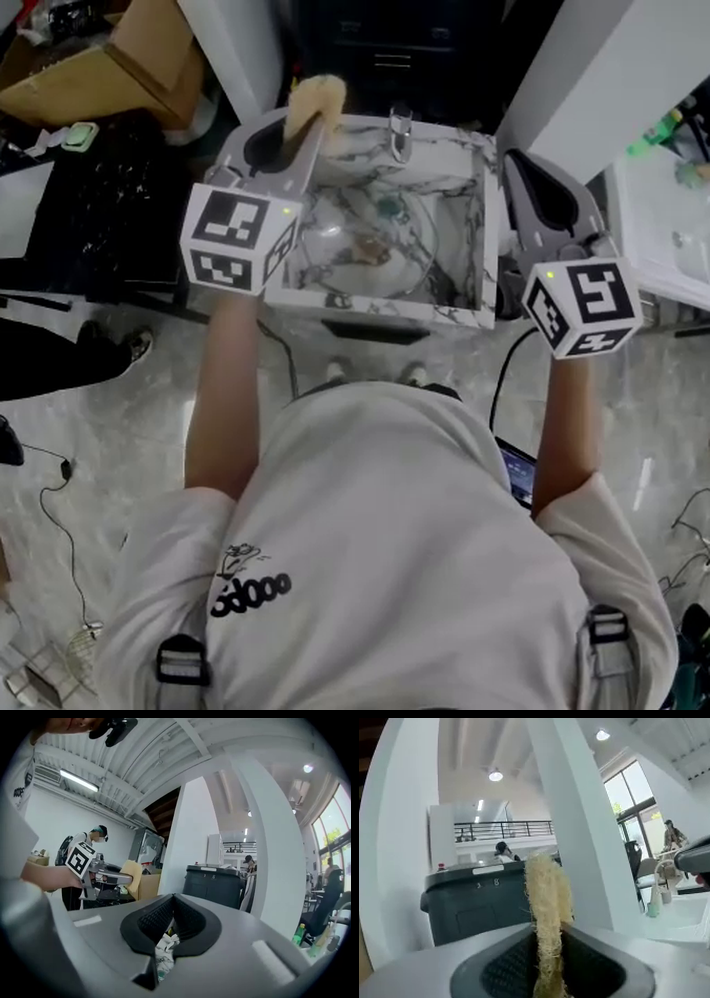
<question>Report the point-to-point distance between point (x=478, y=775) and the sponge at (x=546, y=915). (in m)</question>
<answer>5.33</answer>
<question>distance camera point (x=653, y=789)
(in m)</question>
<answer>4.31</answer>
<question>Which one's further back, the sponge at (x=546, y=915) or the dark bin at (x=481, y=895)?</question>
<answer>dark bin</answer>
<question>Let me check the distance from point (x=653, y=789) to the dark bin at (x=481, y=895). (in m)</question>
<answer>6.19</answer>
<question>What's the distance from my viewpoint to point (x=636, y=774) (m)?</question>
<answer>4.64</answer>
